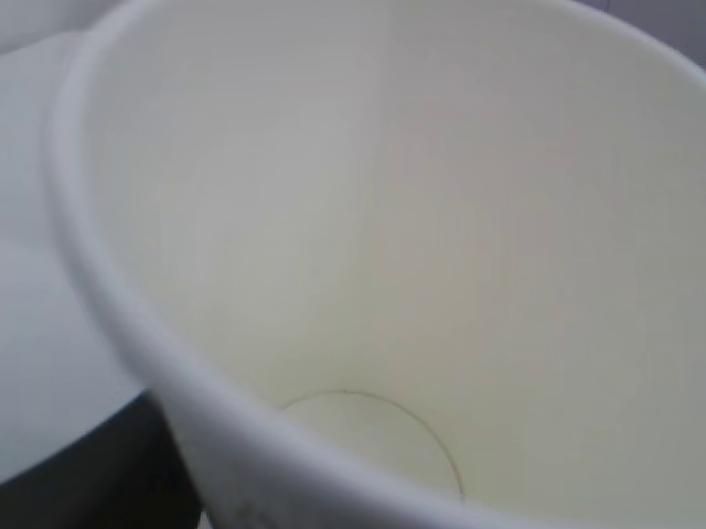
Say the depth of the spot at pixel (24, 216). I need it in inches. 11.7 inches
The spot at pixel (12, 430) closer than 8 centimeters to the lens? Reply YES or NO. NO
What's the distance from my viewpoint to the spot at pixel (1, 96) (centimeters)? 41.1 centimeters
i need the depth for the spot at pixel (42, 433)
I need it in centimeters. 19.9 centimeters
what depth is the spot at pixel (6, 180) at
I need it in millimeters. 322 millimeters
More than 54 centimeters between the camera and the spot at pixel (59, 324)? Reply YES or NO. NO
